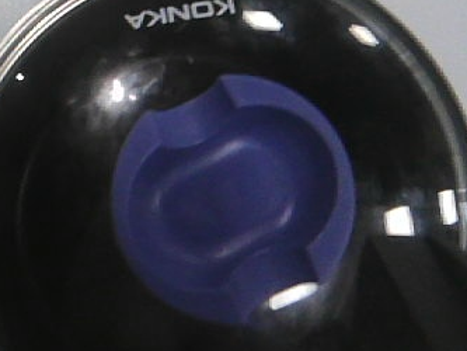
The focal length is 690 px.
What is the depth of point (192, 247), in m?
0.171
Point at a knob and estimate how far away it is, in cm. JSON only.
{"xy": [237, 204], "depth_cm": 17.4}
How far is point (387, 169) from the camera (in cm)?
22.1
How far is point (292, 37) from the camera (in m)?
0.226
